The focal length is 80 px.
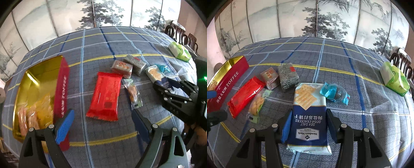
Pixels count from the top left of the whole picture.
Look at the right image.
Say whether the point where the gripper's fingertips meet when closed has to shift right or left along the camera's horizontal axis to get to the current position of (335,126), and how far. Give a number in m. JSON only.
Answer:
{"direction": "right", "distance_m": 0.027}

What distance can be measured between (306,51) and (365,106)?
257 mm

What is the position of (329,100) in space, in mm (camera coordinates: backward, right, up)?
(-141, 37, -20)

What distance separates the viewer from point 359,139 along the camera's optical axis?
0.193ft

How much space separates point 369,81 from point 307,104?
7.50 inches

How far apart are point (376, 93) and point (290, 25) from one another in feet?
3.454

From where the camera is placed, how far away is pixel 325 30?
70.7 cm

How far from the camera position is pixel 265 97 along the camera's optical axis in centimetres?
13.8

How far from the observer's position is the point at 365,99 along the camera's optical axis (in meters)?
0.139

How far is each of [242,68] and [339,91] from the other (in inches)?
11.61

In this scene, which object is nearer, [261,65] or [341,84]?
[341,84]

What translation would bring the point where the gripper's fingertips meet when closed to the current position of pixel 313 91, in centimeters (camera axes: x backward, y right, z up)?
(-0.4, 0.6, 3.3)

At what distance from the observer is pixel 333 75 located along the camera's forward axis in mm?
187

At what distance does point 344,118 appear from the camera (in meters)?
0.118

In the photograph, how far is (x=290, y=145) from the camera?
3.07 inches

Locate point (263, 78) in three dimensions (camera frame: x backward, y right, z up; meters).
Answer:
(-0.153, -0.100, 0.025)

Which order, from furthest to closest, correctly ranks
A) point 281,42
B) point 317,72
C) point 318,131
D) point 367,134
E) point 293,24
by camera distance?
point 293,24 → point 281,42 → point 317,72 → point 318,131 → point 367,134

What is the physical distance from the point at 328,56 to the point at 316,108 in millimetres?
204

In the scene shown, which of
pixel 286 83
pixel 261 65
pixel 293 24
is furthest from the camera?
pixel 293 24

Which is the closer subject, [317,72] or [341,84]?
[341,84]

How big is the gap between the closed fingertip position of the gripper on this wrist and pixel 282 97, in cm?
5.7

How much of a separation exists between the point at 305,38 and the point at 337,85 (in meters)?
0.409

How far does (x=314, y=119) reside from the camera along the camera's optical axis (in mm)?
103

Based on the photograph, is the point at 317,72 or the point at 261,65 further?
the point at 261,65

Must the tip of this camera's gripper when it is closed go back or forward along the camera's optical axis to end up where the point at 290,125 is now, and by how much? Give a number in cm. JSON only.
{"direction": "back", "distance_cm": 3.3}

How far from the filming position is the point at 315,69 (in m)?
0.200

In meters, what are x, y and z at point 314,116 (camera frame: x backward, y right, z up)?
(-0.105, 0.008, -0.037)
